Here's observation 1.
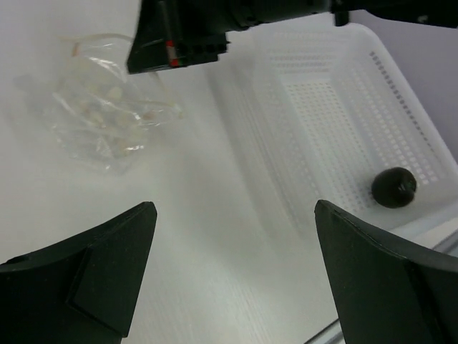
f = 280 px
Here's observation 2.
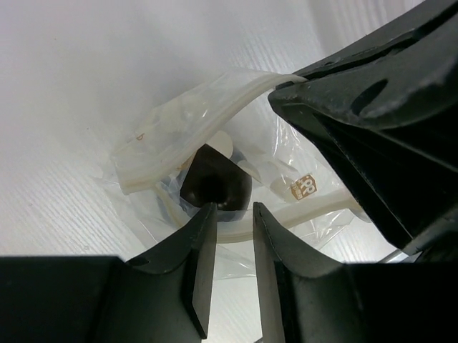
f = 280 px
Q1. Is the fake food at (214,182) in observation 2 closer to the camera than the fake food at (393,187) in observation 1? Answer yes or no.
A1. Yes.

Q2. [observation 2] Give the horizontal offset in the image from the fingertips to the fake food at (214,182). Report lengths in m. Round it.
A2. 0.01 to the left

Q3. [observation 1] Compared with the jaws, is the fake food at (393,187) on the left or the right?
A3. right

